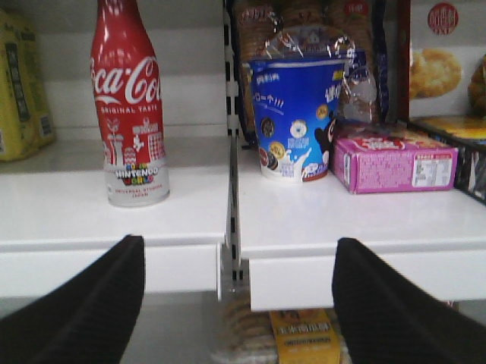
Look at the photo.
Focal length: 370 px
Would a block dropped immediately to the image-left of the coke crowd the space between the coke and the blue printed cup? no
Which piece, right or left, would the coke land in if the picture were sliced top to bottom at a point between the coke and the blue printed cup? left
To get rid of the pink box at [404, 161] with a single half-width crop, which side should I cut away, left or right? right
